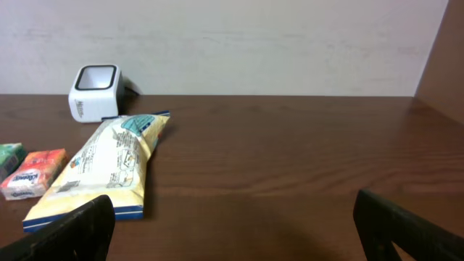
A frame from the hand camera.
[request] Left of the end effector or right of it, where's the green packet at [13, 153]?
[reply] Easy: left.
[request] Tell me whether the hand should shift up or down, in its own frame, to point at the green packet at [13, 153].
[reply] Move down.
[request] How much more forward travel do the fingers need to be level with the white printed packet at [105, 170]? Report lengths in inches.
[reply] 7.1 inches in the pointing direction.
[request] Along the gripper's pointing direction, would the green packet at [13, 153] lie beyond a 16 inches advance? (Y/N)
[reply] N.
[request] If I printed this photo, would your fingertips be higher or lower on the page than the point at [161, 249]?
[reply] In the photo, the fingertips appear higher than the point at [161, 249].
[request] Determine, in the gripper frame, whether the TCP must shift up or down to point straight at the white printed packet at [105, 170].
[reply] Move down.
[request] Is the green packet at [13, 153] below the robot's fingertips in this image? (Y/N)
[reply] N.
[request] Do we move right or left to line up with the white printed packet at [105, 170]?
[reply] Left, that's it.
